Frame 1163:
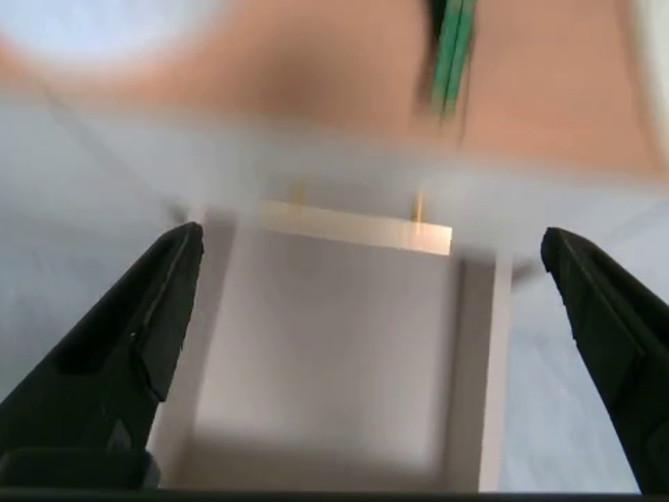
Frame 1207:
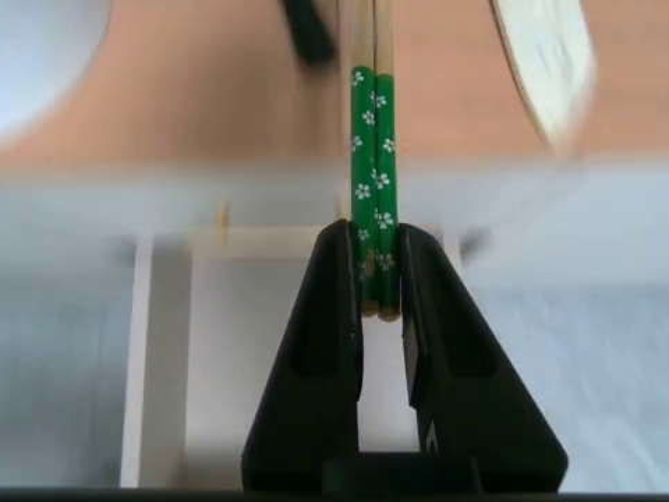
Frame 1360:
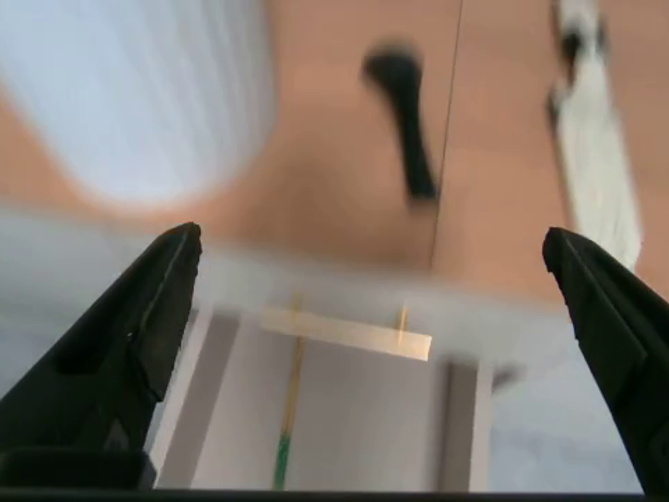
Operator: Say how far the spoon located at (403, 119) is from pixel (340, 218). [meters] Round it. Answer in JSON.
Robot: {"value_m": 0.09}
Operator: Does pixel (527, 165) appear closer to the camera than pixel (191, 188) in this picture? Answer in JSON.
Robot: {"value": false}
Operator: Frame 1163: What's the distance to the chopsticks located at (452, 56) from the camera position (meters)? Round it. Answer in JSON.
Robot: {"value_m": 0.24}
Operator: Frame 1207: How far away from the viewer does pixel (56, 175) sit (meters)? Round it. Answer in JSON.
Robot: {"value_m": 0.24}
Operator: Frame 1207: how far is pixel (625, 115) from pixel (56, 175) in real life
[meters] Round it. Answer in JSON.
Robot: {"value_m": 0.32}
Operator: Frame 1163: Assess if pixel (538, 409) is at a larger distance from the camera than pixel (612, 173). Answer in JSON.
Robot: {"value": true}
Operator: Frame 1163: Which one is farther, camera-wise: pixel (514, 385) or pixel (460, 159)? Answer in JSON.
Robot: {"value": "pixel (514, 385)"}
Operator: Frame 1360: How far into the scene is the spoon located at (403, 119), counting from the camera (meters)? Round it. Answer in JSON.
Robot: {"value_m": 0.33}
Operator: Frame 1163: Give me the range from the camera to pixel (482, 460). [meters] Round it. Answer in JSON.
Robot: {"value_m": 0.45}
